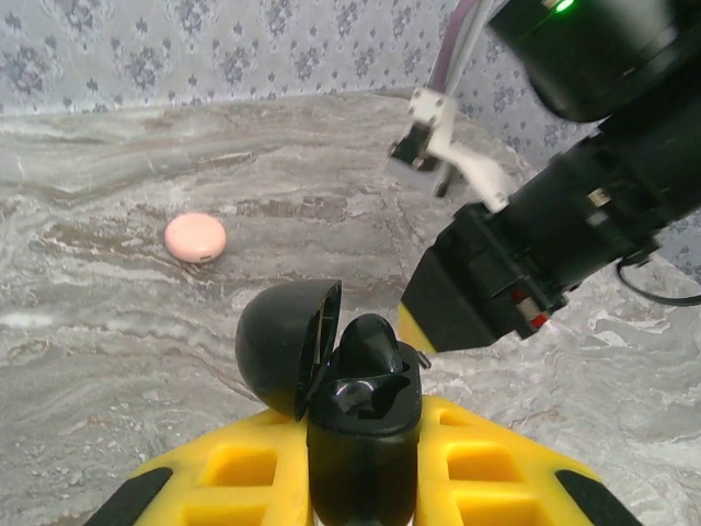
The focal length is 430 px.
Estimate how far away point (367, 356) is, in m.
0.075
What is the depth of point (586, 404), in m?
0.362
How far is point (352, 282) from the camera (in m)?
0.393
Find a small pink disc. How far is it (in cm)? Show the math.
Location: (195, 238)
Opposite edges: (164, 238), (226, 238)
Size in the image = 226 − 164 = 62 px
True size ≈ 4.9 cm
Distance from the camera = focal length × true size ÷ size in the image = 430 × 4.9 ÷ 62 = 34.0 cm
